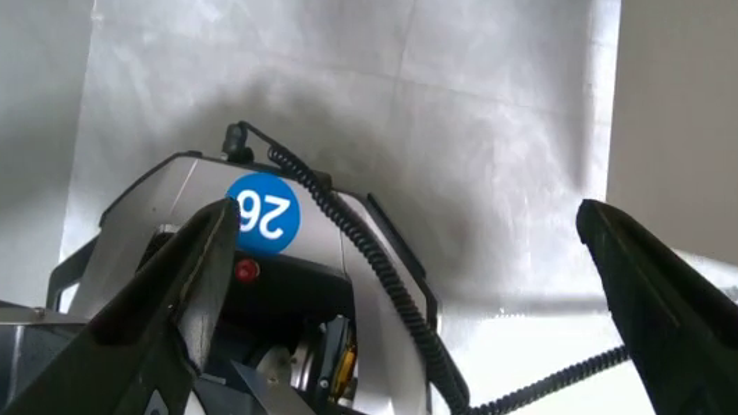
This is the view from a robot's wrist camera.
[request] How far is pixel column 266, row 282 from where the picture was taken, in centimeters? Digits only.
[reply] 53
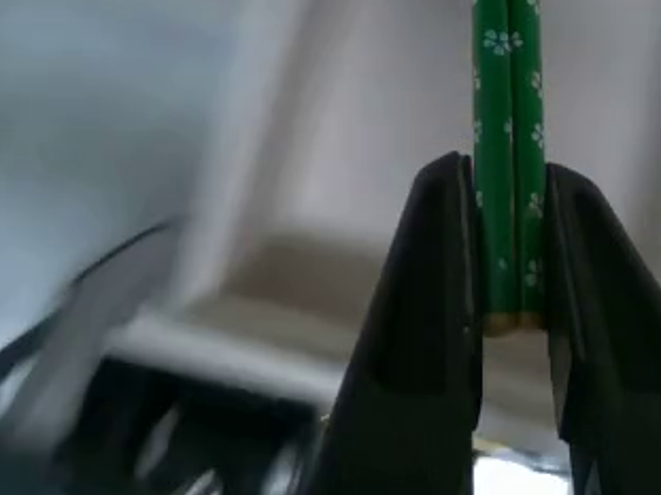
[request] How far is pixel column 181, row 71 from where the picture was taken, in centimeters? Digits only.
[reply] 103
